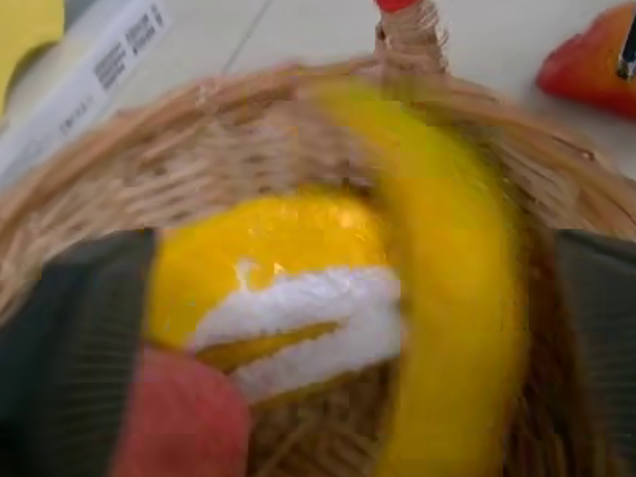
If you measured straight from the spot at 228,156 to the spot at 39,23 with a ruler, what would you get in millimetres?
216

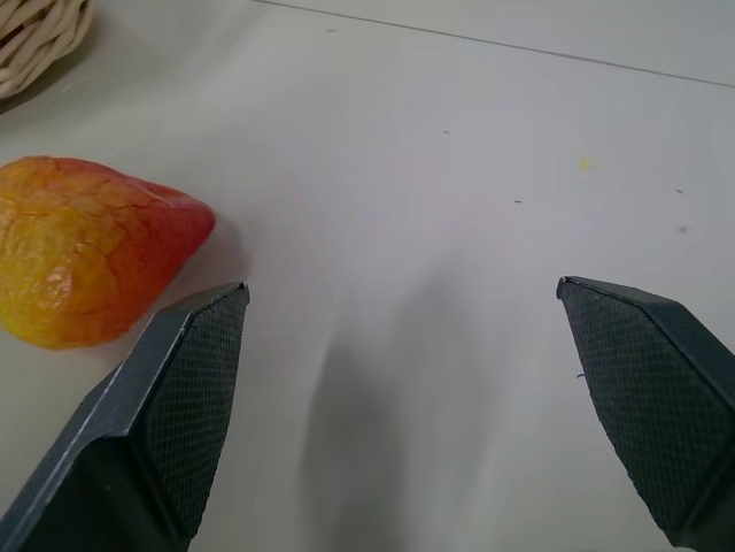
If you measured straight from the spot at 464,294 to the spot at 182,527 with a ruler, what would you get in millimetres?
105

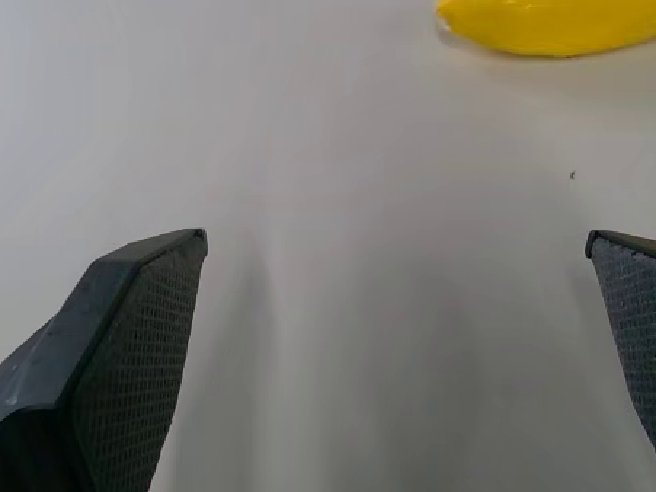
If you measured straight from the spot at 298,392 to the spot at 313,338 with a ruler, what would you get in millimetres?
12

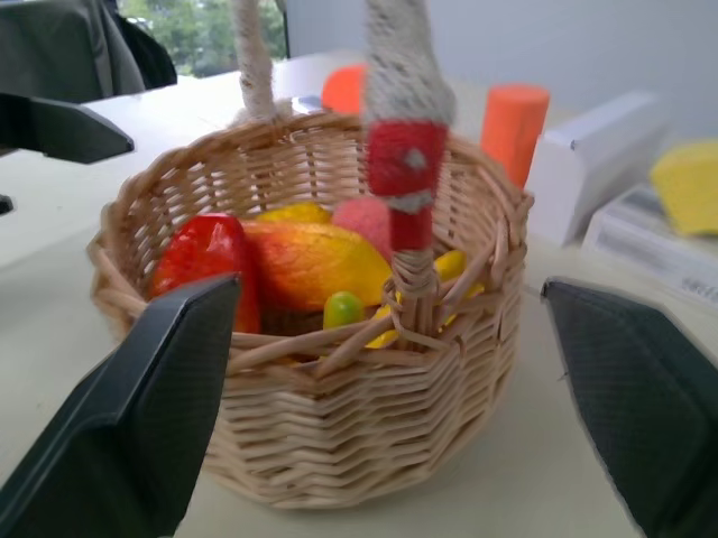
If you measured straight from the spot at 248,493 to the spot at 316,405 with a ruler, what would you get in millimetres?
64

